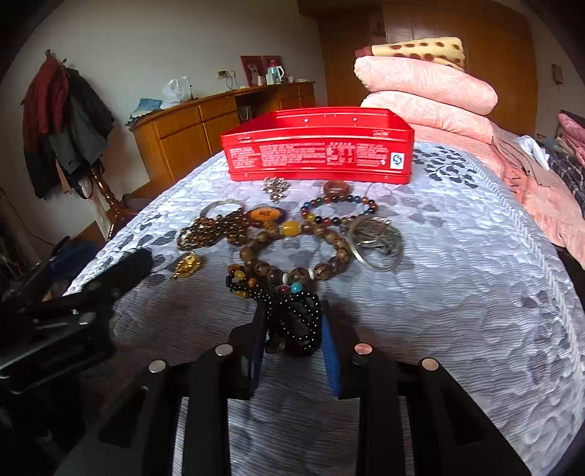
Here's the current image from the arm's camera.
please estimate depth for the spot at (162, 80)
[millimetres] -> It's roughly 1306 millimetres from the lens.
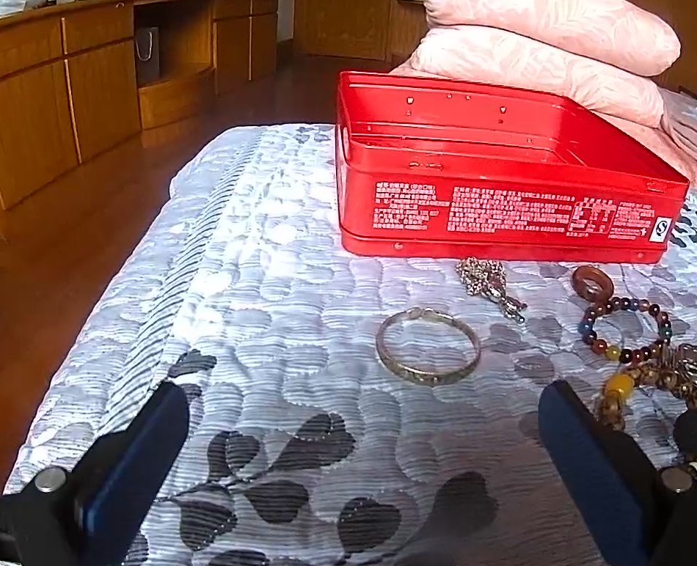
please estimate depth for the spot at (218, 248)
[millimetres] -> It's roughly 267 millimetres from the lens.
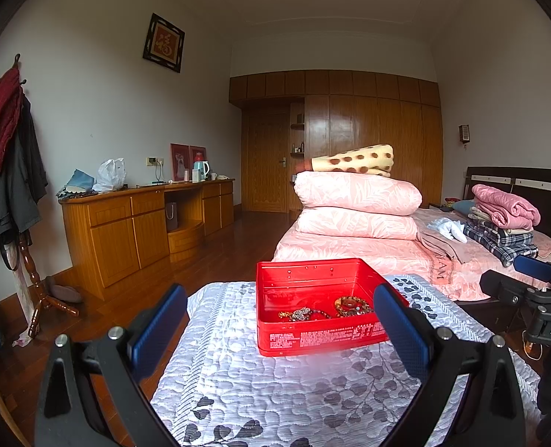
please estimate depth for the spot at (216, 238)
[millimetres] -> It's roughly 2662 millimetres from the lens.
